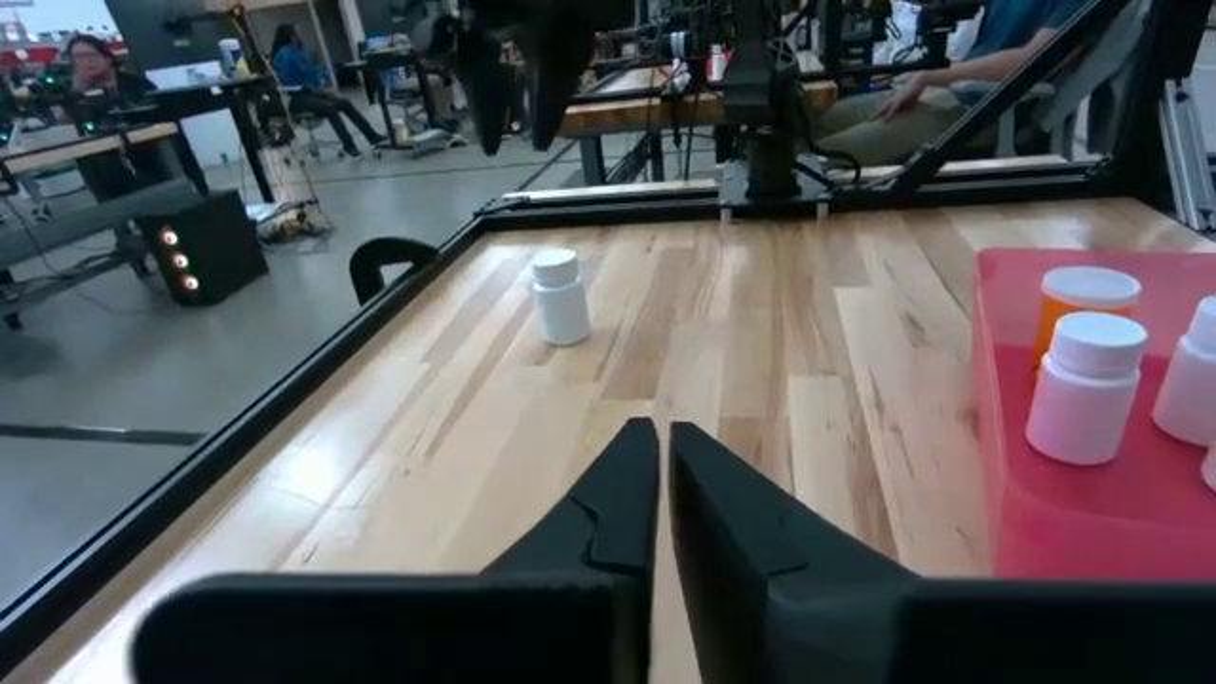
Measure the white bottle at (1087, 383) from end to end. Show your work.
Actual size: about 7.8 cm
Opposite edges: (1067, 462), (1105, 313)
Size in pixels = sqrt((1105 - 1067)^2 + (462 - 313)^2) = 154 px
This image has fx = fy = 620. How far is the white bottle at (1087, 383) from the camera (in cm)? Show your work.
Distance = focal length * actual size / size in pixels = 620 * 7.8 / 154 = 31.4 cm
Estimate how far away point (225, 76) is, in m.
3.847
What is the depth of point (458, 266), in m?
0.701
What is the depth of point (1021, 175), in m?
0.687
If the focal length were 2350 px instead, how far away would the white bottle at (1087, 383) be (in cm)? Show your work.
Distance = focal length * actual size / size in pixels = 2350 * 7.8 / 154 = 119.0 cm
